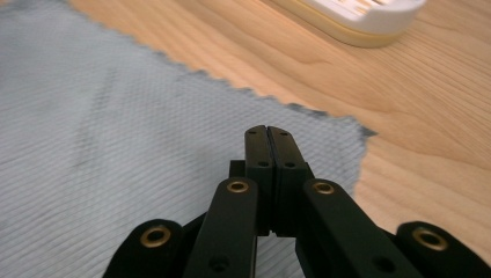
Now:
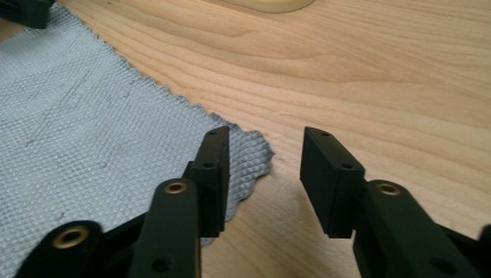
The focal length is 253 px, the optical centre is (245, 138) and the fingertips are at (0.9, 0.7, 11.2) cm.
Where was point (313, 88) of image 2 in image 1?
[389, 153]
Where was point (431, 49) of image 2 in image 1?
out of view
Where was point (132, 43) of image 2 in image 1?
[184, 39]
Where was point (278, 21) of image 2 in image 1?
[354, 56]
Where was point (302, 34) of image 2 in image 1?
[380, 80]
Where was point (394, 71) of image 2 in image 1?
[478, 153]
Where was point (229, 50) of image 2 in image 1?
[298, 79]
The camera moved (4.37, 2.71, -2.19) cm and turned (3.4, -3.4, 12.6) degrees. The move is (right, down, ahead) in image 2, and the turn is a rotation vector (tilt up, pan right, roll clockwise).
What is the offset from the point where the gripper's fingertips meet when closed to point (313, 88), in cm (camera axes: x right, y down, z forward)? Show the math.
Same point in image 1: (389, 153)
Lens distortion: small
Without the rotation = (389, 153) rotated by (-3.4, 3.4, -12.6) degrees = (411, 134)
Shift in x = 411 - 313 = 98 px
Pixels from centre = 411 - 245 = 166 px
Depth = (focal length · move right - pixels from centre · move ahead) / shift = (253 · 4.37 - 166 · (-2.19)) / 98 = (1105.61 - (-363.54)) / 98 = 1469.15 / 98 = 15.0 cm
Right of the camera = (x - centre x) · depth / focal length = (313 - 245) · 15.0 / 253 = 4.0 cm
Down from the camera = (y - centre y) · depth / focal length = (88 - 138) · 15.0 / 253 = -3.0 cm
Offset = (right, down, depth) - fingertips = (4.0, -3.0, 15.0) - (0.9, 0.7, 11.2) = (3.1, -3.7, 3.8) cm
Would the fingertips close on that exact spot? no
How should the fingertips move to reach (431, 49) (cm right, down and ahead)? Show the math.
Same point in image 1: out of view, so can't triangulate
Depth by eye ≈ 15.4 cm
Right of the camera ≈ 11.5 cm
Down from the camera ≈ -5.5 cm
Offset = (right, down, depth) - fingertips = (11.5, -5.5, 15.4) - (0.9, 0.7, 11.2) = (10.6, -6.2, 4.2) cm
Would the fingertips close on that exact spot? no
